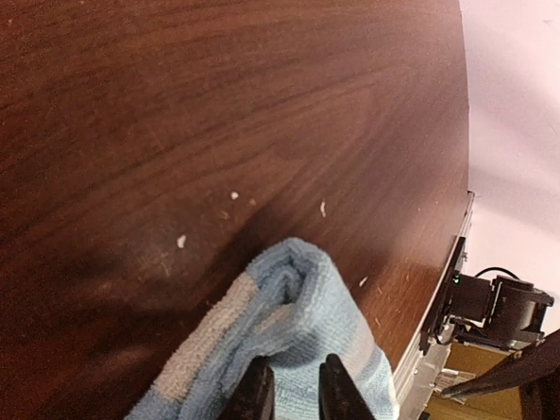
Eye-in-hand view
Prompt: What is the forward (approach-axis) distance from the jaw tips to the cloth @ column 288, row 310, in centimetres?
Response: 0.7 centimetres

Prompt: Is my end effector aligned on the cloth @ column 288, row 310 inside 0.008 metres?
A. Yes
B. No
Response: B

